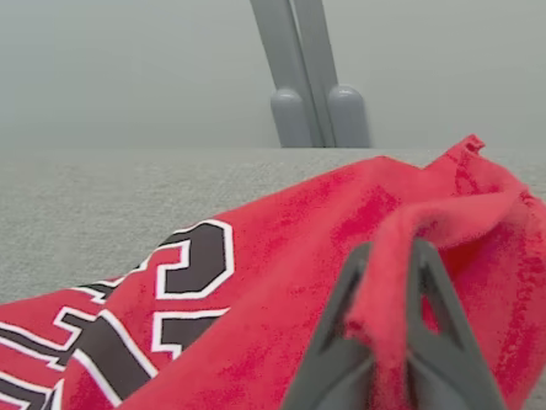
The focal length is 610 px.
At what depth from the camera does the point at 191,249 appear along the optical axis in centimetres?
25.2

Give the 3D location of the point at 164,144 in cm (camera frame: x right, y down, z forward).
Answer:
(-13.5, -7.5, 80.0)

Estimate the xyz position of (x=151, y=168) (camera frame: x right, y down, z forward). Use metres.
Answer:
(-0.071, -0.022, 0.379)

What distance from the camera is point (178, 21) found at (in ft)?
2.216

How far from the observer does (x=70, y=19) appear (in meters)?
0.715

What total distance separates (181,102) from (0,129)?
0.281 metres

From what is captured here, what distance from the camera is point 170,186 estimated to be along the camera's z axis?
1.167ft

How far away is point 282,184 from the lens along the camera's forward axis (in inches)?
13.18

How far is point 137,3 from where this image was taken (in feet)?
2.214

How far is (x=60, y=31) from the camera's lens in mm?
731

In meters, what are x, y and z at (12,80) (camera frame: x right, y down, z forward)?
(-0.317, -0.153, 0.803)

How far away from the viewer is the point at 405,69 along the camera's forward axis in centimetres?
63.0

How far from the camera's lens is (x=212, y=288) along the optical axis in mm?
234
